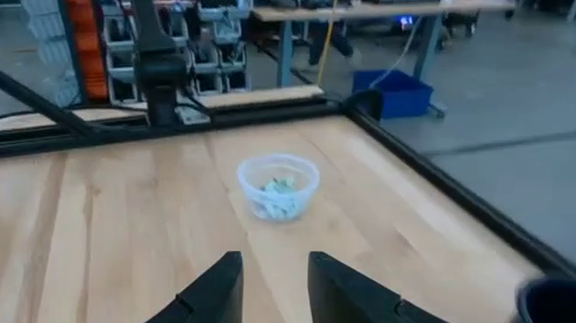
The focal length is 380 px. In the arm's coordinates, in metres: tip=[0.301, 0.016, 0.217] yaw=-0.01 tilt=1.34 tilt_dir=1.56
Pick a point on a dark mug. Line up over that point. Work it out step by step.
Dark mug: pixel (562, 304)
Where the gripper would land: below the image
Offset right in the image ≈ 0.247 m
Offset up in the image ≈ 0.120 m
Image right, in the arm's axes = (cos(yaw), sin(yaw)) = (cos(-0.01), sin(-0.01)) = (1.000, -0.010)
Image up, in the arm's axes = (-sin(yaw), cos(yaw)) = (0.010, 1.000)
Move = offset right * image right + offset up * image up = 0.247 * (1.000, -0.010) + 0.120 * (0.010, 1.000) = (0.248, 0.118) m
Target = tip + move = (0.301, 0.016) + (0.248, 0.118) = (0.549, 0.134) m
Distance to move = sqrt(0.248^2 + 0.118^2) = 0.275 m
Lined up before the move (within 0.02 m)? 0.275 >= 0.02, so no
